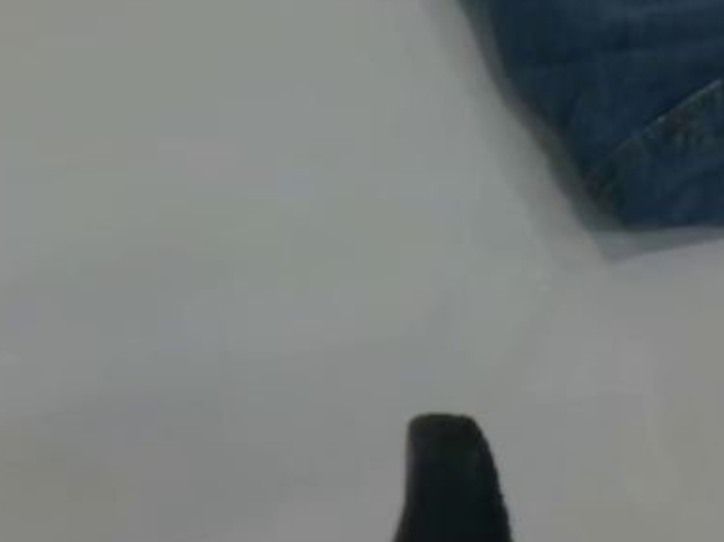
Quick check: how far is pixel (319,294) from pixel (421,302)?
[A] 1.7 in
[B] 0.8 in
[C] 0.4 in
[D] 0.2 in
A
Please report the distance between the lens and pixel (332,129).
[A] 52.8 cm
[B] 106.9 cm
A
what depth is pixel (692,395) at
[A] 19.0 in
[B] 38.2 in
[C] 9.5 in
A
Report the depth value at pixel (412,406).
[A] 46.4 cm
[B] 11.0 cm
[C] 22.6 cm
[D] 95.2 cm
A
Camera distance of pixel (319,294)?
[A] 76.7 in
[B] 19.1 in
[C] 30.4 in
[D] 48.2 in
B
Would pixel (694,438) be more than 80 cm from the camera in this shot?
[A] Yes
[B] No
B
